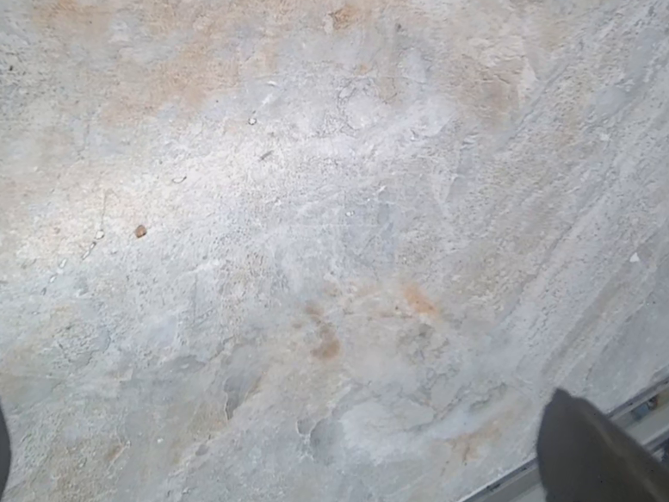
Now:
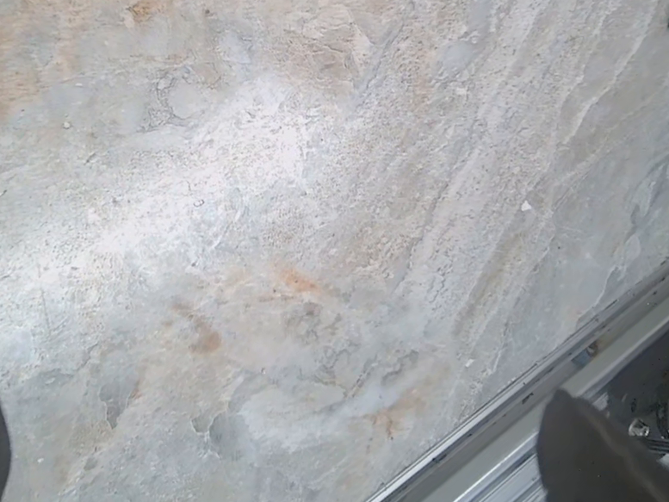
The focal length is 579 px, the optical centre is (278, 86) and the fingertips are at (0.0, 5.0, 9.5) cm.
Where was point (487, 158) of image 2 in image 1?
[612, 206]
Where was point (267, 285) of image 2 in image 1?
[391, 301]
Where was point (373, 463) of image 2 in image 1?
[444, 485]
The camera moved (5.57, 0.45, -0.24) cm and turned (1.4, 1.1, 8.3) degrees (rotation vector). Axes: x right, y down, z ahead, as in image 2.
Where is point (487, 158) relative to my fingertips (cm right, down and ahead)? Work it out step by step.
Same point in image 1: (612, 206)
Lens distortion: small
With the camera's turn undone = (612, 206) rotated by (-1.4, -1.1, -8.3) degrees = (613, 171)
Shift in x = 613 - 487 = 126 px
Pixels from centre = 613 - 278 = 335 px
Depth = (focal length * move right - pixels from centre * move ahead) / shift = (579 * 5.57 - 335 * (-0.24)) / 126 = (3225.03 - (-80.4)) / 126 = 3305.43 / 126 = 26.2 cm
Right of the camera ~ 9.5 cm
Down from the camera ~ 3.1 cm
Offset = (right, down, depth) - fingertips = (9.5, 3.1, 26.2) - (0.0, 5.0, 9.5) = (9.5, -1.9, 16.7) cm
Would the fingertips close on that exact spot? no
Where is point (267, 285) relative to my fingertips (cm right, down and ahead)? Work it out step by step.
Same point in image 1: (391, 301)
Lens distortion: small
With the camera's turn undone = (391, 301) rotated by (-1.4, -1.1, -8.3) degrees = (411, 298)
Shift in x = 411 - 267 = 144 px
Pixels from centre = 411 - 278 = 133 px
Depth = (focal length * move right - pixels from centre * move ahead) / shift = (579 * 5.57 - 133 * (-0.24)) / 144 = (3225.03 - (-31.92)) / 144 = 3256.95 / 144 = 22.6 cm
Right of the camera ~ -0.4 cm
Down from the camera ~ 7.2 cm
Offset = (right, down, depth) - fingertips = (-0.4, 7.2, 22.6) - (0.0, 5.0, 9.5) = (-0.4, 2.2, 13.1) cm
Would the fingertips close on that exact spot? no
